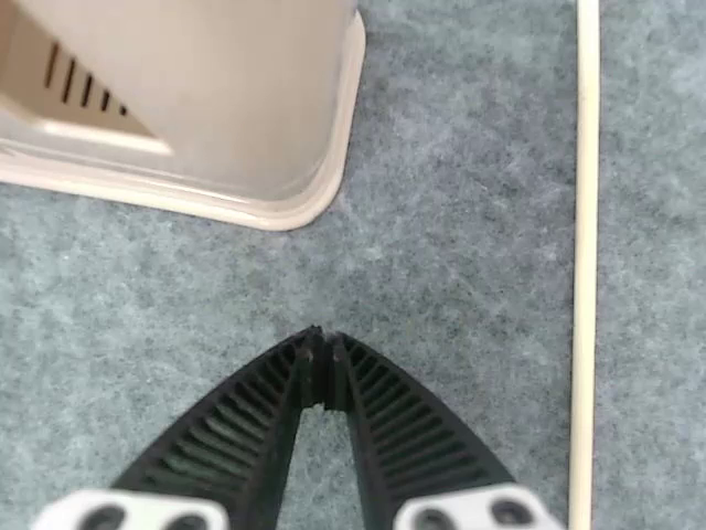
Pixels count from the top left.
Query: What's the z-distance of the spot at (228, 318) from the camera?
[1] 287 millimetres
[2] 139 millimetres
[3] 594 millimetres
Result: 2
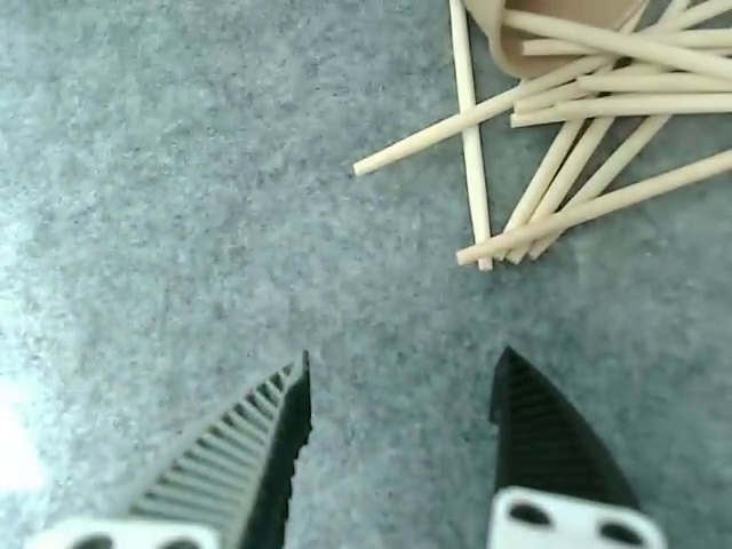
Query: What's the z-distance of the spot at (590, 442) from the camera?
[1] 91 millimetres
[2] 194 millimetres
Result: 1
